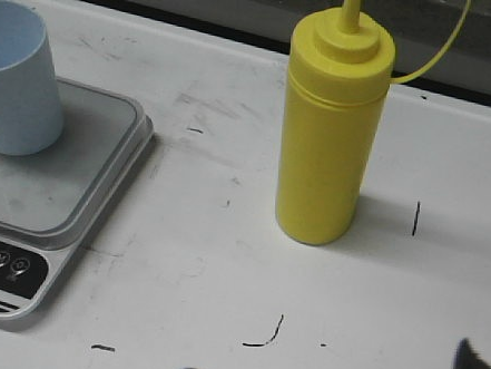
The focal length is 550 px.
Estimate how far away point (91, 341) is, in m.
0.371
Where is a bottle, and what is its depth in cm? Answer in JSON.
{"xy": [342, 55], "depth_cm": 30.3}
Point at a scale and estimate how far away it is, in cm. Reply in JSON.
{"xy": [36, 205], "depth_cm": 38.1}
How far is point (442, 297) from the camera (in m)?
0.429
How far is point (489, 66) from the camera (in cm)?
53.5
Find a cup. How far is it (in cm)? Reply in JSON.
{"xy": [16, 116], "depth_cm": 36.1}
